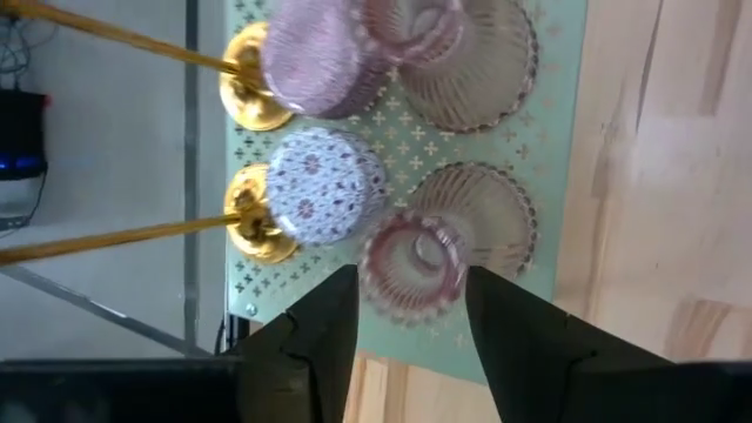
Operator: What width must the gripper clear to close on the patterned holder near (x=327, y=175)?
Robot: ~0.066 m
